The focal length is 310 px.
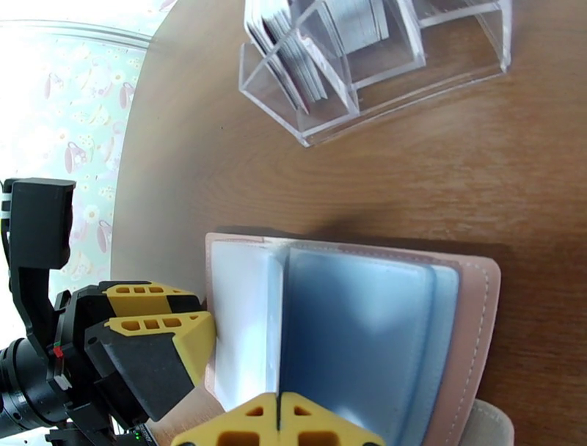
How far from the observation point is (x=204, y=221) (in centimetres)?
20.7

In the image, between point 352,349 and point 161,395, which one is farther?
point 161,395

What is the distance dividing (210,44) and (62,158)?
1.485 feet

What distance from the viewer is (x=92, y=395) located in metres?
0.113

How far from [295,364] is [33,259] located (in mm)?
129

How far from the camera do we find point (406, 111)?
0.097 meters

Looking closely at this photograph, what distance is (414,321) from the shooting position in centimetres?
7.4

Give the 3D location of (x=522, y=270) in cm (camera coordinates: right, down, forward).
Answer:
(6.6, 0.8, 6.7)

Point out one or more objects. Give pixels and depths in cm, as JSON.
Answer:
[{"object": "holder", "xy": [382, 67], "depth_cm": 10.1}]

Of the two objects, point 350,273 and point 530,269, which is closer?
point 530,269

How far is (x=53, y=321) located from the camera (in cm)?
13.4

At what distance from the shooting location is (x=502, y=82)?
0.224ft

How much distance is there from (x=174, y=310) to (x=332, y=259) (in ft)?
0.403

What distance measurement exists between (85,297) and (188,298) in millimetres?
68

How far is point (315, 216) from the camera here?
12.9 centimetres

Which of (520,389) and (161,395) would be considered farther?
(161,395)

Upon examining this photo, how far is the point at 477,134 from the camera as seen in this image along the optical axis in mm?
78

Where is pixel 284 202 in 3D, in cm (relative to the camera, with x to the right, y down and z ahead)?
(-0.2, -1.9, 14.5)
